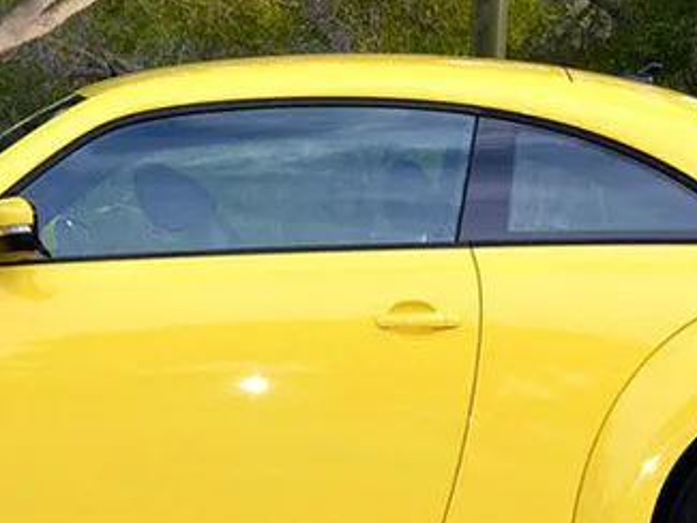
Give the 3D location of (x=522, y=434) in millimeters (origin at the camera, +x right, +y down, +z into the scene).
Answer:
(447, 444, 7756)

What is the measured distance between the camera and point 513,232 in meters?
7.89

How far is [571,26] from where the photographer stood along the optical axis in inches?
1993

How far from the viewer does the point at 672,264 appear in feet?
25.9

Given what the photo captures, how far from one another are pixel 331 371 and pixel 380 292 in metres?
0.24

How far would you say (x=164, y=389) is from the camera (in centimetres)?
770

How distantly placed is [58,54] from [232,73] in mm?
40937

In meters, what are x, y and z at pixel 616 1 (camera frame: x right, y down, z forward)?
(4.36, -4.24, 49.03)

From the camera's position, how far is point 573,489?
25.5ft

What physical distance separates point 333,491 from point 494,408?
467 millimetres

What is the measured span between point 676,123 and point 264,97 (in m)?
1.11

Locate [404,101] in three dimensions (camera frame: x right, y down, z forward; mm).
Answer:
(149, -426, 8019)

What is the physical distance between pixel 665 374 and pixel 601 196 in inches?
21.4

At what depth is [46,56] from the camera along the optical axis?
160 feet

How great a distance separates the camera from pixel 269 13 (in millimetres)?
38931

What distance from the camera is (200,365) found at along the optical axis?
7698 millimetres

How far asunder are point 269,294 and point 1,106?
4893cm

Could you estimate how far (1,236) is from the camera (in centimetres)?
773
